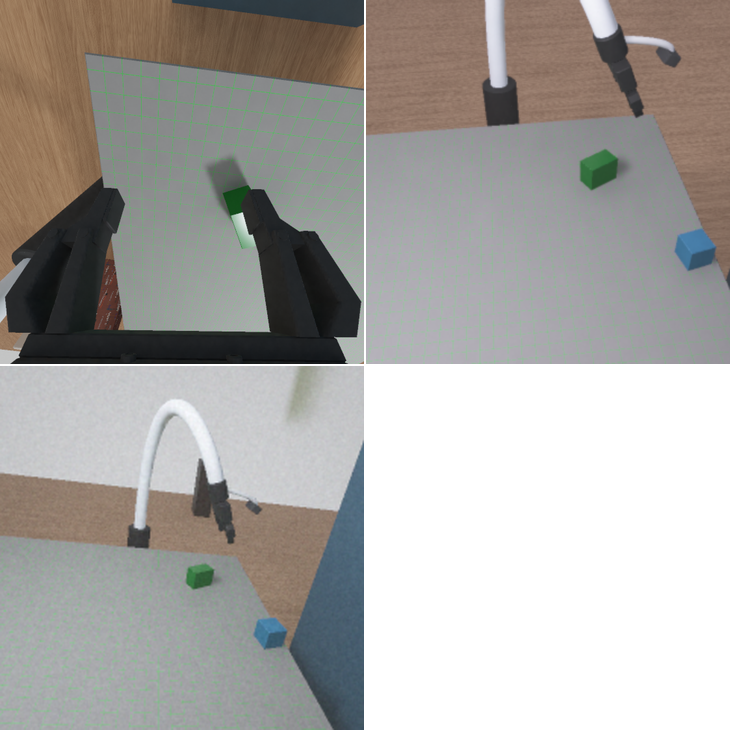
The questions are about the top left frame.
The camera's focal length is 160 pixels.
the point at <30, 56> farther than the point at <287, 115> by: 61.5 centimetres
the block at pixel <237, 215> distance to camera: 19.5 centimetres
the point at <36, 164> distance from viewpoint: 109.4 centimetres
